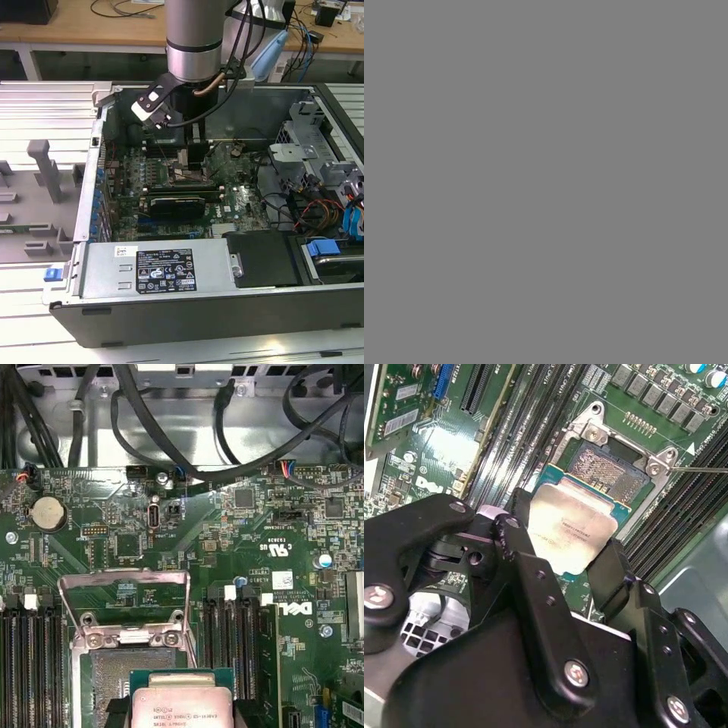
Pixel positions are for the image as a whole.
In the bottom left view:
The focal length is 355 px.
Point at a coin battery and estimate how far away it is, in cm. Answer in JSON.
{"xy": [48, 513], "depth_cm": 21.6}
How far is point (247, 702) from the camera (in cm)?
13.8
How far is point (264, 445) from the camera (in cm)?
24.2
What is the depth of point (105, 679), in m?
0.214
